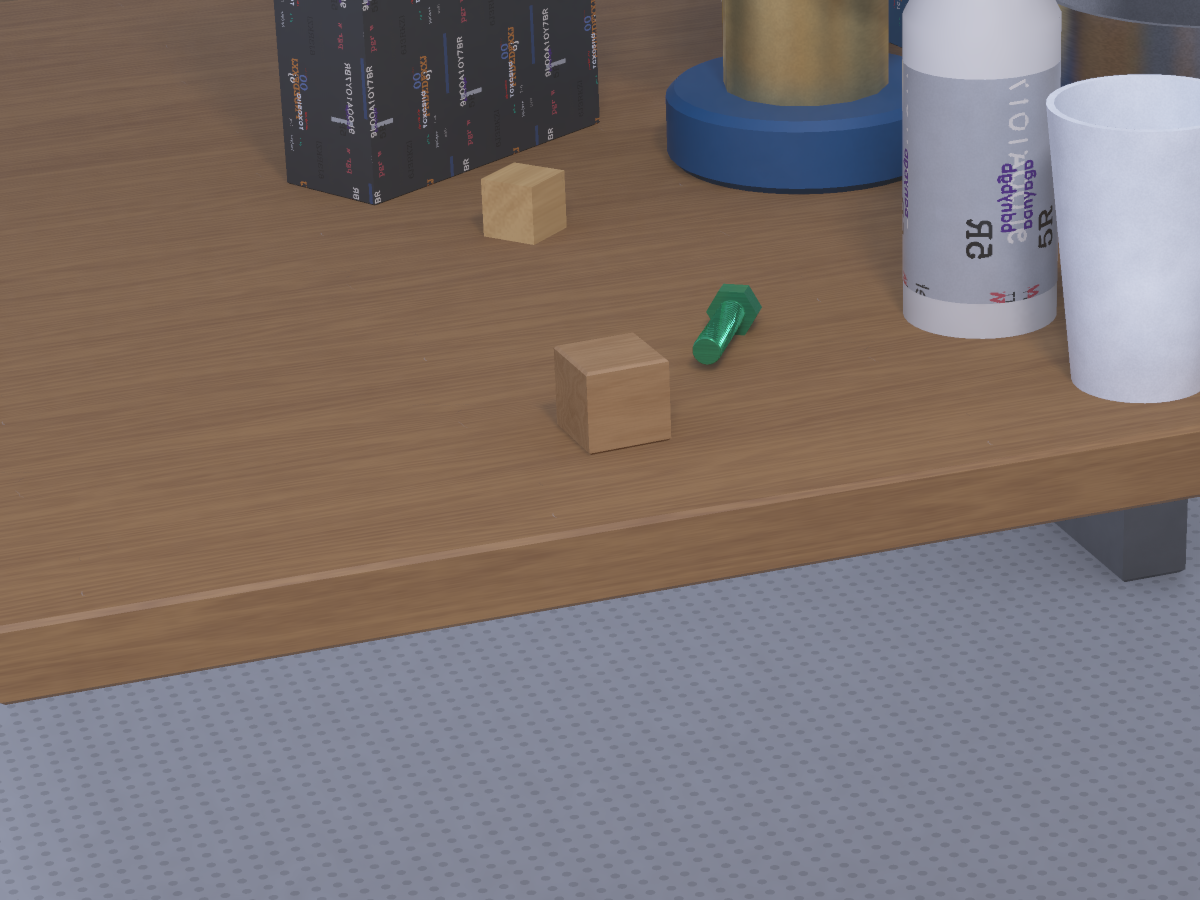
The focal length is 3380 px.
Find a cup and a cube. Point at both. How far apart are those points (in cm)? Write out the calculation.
Cup: at (1129, 233), depth ≈ 126.9 cm
Cube: at (612, 393), depth ≈ 126.6 cm
Offset across the image ≈ 20.3 cm
Depth offset = 126.9 − 126.6 = 0.3 cm
Straight-line distance = √(offset across the image² + depth offset²) = √(20.3² + 0.3²) = 20.3 cm
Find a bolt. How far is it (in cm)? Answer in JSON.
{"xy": [726, 321], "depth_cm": 136.2}
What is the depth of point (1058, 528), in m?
2.98
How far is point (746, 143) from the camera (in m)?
1.55
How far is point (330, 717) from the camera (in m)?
2.69
